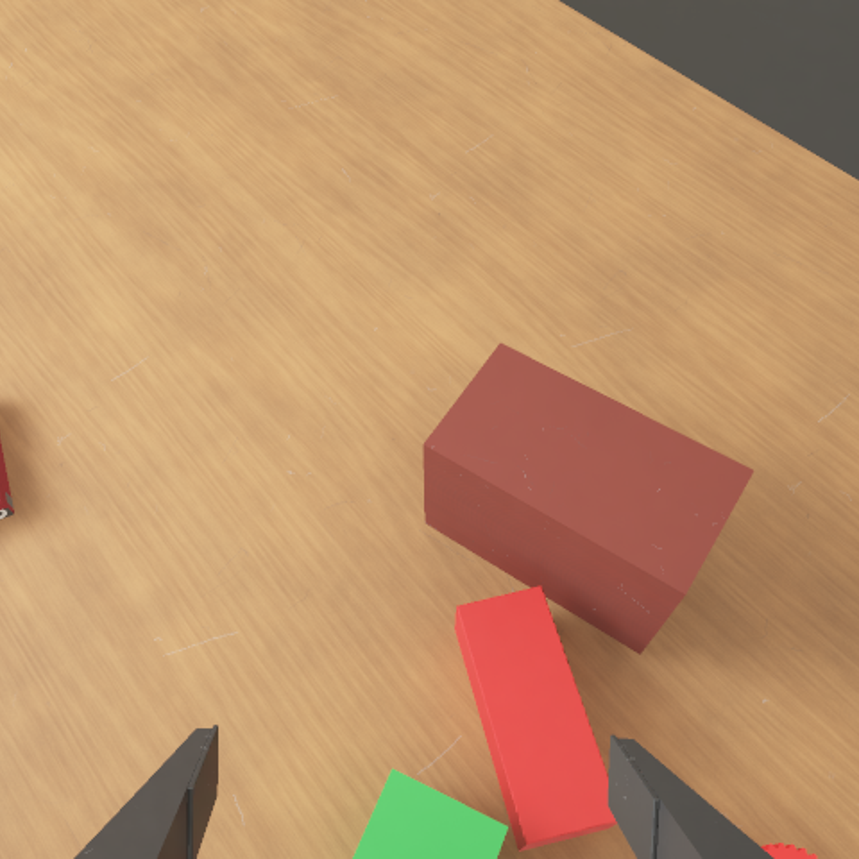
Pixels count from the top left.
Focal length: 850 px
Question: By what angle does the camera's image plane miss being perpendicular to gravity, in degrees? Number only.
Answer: 30

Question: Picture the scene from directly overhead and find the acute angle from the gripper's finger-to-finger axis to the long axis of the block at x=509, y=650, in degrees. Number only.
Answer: 76

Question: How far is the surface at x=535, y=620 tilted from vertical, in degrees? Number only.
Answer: 90

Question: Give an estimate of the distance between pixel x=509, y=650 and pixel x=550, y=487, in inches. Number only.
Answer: 2.5

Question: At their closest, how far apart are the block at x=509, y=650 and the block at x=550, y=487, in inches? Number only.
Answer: 0.3

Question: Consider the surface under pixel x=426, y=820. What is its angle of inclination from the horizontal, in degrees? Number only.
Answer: 0

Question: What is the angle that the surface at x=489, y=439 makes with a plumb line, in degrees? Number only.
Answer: 90

